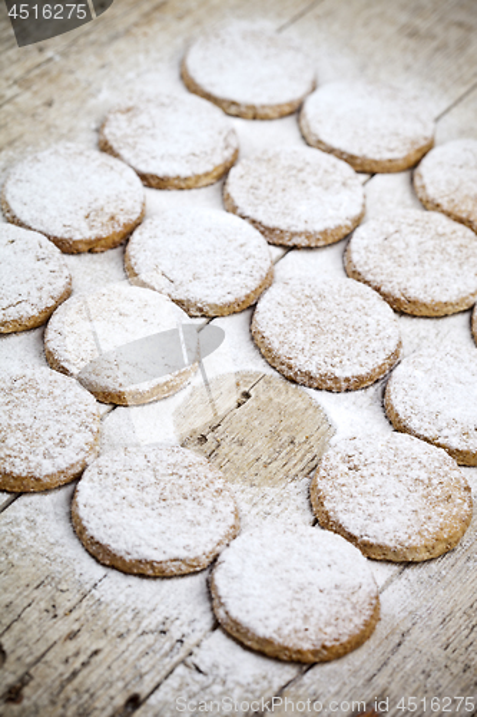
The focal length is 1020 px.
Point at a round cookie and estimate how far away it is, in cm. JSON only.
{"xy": [295, 594], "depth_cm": 38.8}
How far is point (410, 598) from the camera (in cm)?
40.5
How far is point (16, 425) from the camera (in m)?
0.421
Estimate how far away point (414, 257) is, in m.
0.503
